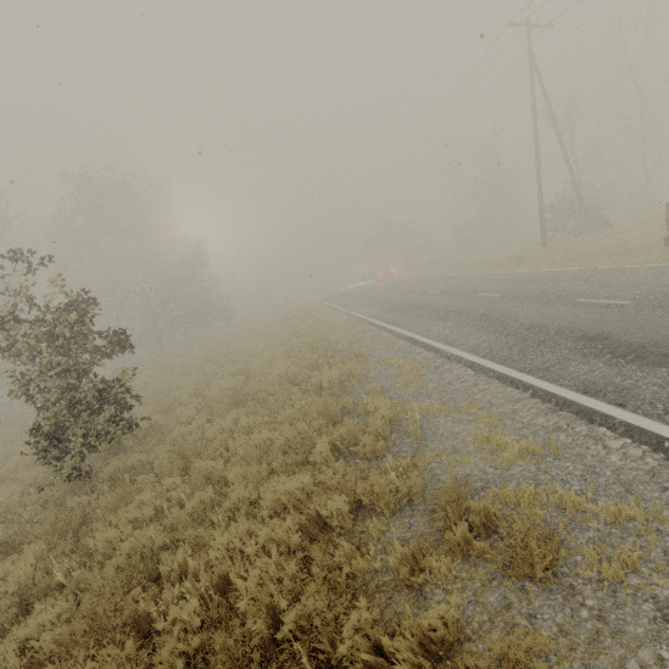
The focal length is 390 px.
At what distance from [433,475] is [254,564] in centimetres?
246

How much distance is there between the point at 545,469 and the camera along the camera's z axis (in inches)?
182

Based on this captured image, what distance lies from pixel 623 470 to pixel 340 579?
127 inches

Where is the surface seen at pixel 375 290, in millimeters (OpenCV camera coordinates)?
(3019, -3187, 28360)

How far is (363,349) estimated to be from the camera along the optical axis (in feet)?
43.7

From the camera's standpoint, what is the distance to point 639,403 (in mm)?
5015

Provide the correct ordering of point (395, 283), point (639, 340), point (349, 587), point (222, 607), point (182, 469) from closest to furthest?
1. point (349, 587)
2. point (222, 607)
3. point (639, 340)
4. point (182, 469)
5. point (395, 283)

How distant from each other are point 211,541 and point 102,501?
3.80 meters

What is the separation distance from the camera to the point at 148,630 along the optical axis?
4291 mm

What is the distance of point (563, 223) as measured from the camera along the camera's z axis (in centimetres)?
2300

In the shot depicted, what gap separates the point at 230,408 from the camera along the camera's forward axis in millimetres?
10673

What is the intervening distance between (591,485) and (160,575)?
5.41 meters

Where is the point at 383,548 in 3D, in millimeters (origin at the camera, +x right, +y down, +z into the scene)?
(534, 2344, 4257)

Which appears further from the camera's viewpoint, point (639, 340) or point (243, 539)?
point (639, 340)

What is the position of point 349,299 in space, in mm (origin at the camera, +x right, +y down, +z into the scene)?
(1089, -2613, 28878)

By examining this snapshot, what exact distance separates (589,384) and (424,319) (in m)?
8.03

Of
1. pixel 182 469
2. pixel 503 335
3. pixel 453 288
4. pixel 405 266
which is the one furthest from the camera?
pixel 405 266

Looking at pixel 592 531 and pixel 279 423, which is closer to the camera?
pixel 592 531

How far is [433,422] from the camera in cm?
665

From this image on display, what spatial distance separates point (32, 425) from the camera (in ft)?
29.7

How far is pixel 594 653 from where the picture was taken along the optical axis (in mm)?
2671

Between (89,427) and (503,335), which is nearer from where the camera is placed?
(89,427)
